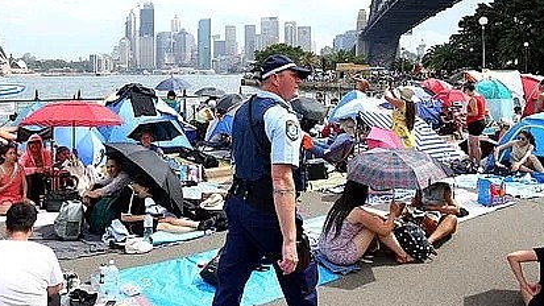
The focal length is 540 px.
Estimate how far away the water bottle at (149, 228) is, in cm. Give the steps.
Edges: (148, 213), (148, 241)
Actual size ≈ 31.2 cm
Size in pixels = 241 - 213 = 28 px
Distance = focal length * actual size / size in pixels = 540 * 31.2 / 28 = 601.7 cm
